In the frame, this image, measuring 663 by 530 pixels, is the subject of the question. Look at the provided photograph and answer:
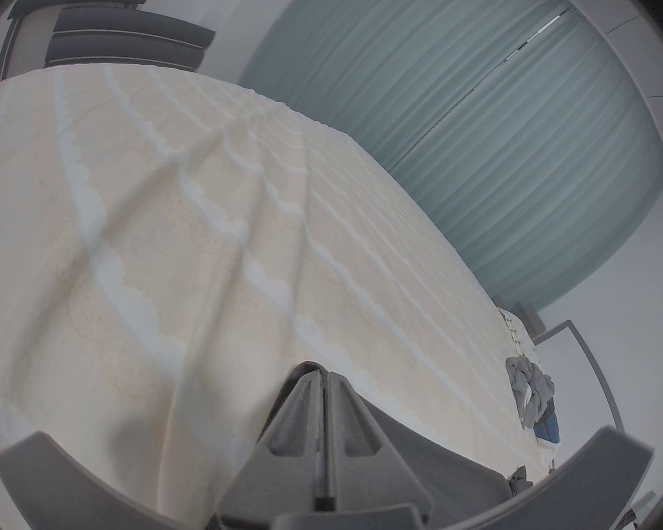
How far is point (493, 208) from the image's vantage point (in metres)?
1.19

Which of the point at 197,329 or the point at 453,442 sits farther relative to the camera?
the point at 453,442

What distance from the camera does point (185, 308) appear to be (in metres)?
0.08

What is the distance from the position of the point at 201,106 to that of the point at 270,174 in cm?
17.5

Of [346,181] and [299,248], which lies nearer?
[299,248]

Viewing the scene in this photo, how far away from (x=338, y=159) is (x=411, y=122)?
1.14m

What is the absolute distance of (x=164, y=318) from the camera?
0.244 ft

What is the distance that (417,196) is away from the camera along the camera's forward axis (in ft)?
4.49

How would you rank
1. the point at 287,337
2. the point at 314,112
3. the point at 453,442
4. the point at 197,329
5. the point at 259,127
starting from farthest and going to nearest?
the point at 314,112 → the point at 259,127 → the point at 453,442 → the point at 287,337 → the point at 197,329

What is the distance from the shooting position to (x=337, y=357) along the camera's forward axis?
12.8 cm

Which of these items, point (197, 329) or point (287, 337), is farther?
point (287, 337)

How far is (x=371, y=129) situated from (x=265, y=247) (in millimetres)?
1526

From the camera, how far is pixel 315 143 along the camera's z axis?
0.42 m

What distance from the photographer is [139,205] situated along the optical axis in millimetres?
88

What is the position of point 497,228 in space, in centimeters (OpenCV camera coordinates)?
(119.3, -26.8, 122.2)

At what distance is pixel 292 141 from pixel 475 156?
1393mm

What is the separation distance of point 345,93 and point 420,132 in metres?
0.60

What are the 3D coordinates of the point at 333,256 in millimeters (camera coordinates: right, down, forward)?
(2, -8, 194)

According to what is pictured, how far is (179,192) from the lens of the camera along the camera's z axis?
0.12 m

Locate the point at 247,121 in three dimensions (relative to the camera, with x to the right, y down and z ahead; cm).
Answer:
(-12.2, -21.4, 25.2)

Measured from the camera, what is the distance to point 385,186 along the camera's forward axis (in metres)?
0.65

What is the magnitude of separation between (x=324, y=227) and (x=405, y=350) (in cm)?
14.9

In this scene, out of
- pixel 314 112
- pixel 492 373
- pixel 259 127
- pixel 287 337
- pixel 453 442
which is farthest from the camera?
pixel 314 112
